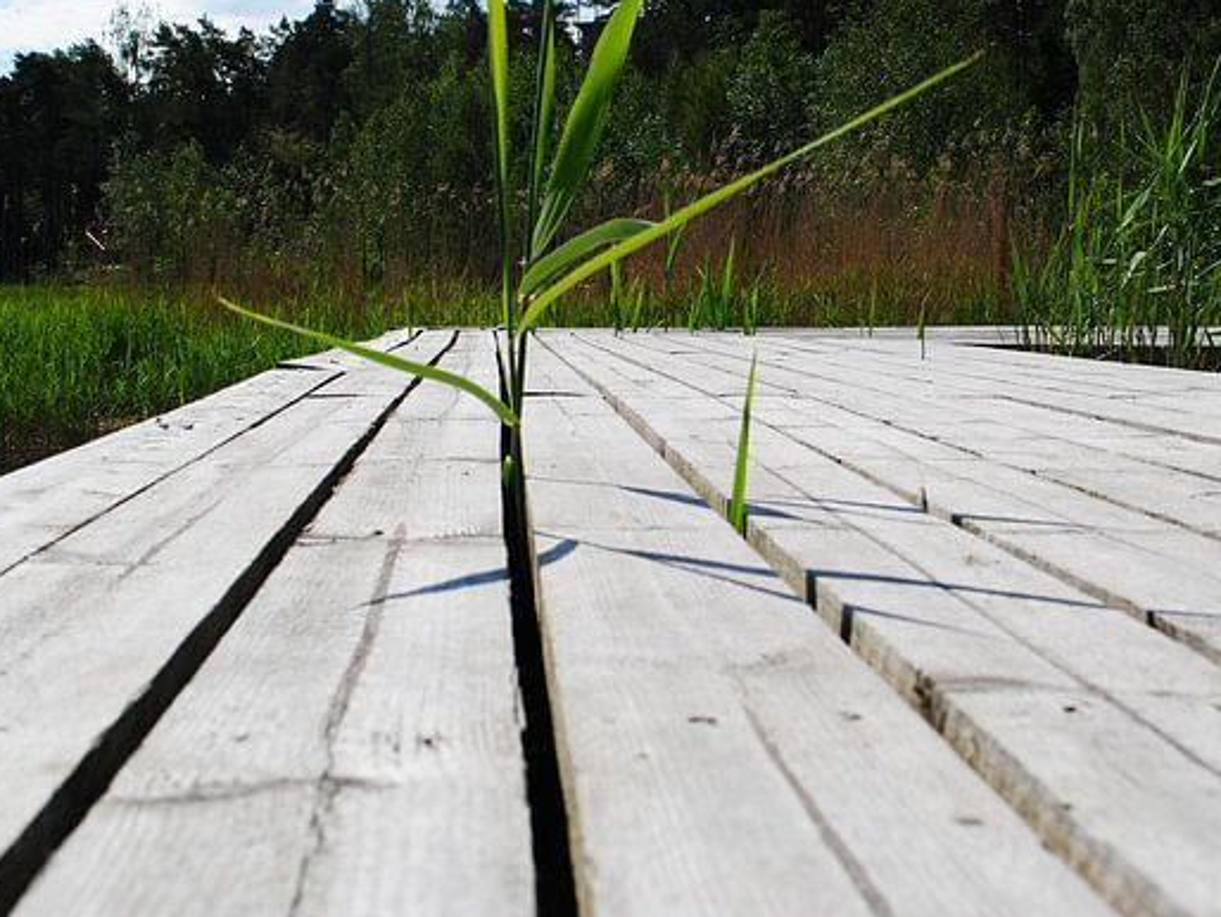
How far apart, point to point, are the grass tuft growing through dock located at [559, 193] and the green grass blade located at [723, 195]? Answer in millimetres. 90 millimetres
What depth does the camera see the grass tuft growing through dock located at [559, 193] at? Answer in millimetres. 973 millimetres
Does the green grass blade located at [723, 195] or the surface at [1198, 283] sit farther from the camera? the surface at [1198, 283]
